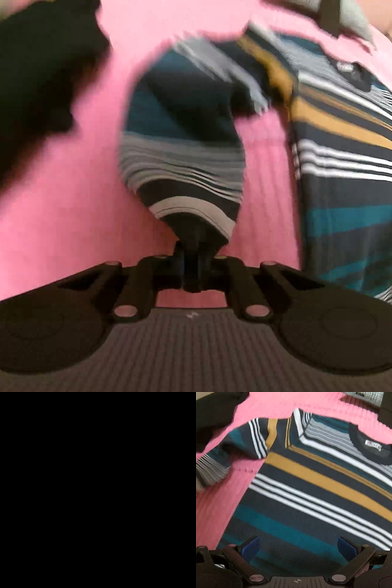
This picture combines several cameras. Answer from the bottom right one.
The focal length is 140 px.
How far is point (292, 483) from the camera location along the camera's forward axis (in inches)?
10.66

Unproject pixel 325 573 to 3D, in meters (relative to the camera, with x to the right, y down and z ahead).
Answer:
(0.053, 0.141, 0.203)

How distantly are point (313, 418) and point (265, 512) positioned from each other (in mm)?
275

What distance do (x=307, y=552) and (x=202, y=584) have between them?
0.655 feet

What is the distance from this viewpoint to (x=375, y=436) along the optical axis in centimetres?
35.4

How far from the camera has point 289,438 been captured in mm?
315

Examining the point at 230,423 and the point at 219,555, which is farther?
the point at 230,423

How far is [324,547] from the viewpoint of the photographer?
0.222m

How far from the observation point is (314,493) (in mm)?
263

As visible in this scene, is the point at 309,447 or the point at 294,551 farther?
the point at 309,447

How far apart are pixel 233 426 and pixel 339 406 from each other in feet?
1.197

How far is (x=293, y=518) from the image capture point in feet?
0.801

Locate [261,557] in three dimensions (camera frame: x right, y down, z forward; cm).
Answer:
(-5.7, 11.4, 21.6)

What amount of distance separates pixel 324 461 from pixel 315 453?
0.092 feet

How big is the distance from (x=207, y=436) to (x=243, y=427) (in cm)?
15.1

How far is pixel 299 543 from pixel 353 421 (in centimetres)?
39.7

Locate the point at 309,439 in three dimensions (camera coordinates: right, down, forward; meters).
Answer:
(0.036, -0.121, 0.316)

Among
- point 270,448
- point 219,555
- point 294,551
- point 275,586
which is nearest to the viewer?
point 275,586

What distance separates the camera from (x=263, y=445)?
311 mm

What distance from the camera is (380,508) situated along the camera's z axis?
0.249 metres

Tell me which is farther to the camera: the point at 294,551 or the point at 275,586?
the point at 294,551

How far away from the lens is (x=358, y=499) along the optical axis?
258 mm

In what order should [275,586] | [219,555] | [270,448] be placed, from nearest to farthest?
1. [275,586]
2. [219,555]
3. [270,448]
